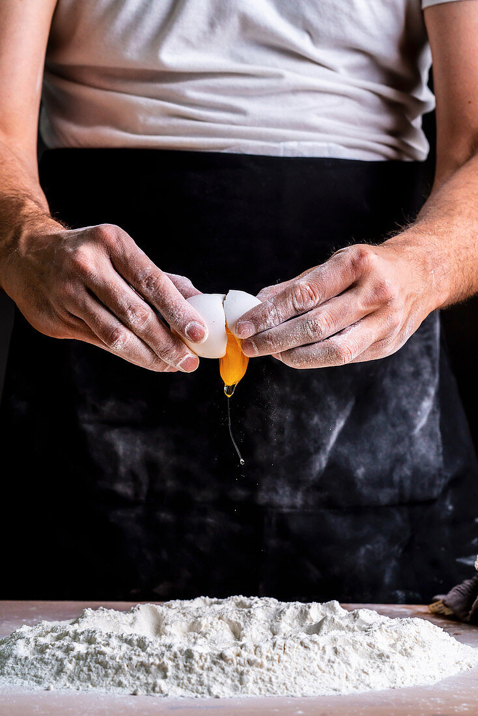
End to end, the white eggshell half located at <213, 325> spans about 4 centimeters.
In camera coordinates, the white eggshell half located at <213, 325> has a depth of 74 centimeters.
